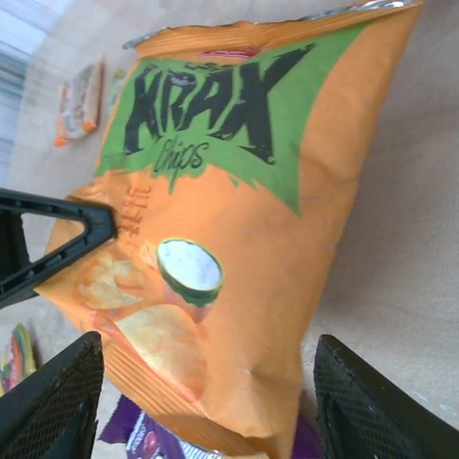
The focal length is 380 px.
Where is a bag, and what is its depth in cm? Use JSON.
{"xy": [242, 124], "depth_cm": 14.3}
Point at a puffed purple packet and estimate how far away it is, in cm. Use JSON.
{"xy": [147, 440], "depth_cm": 22.1}
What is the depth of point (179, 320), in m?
0.151
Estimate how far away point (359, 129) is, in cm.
12.8
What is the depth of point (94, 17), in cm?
49.7
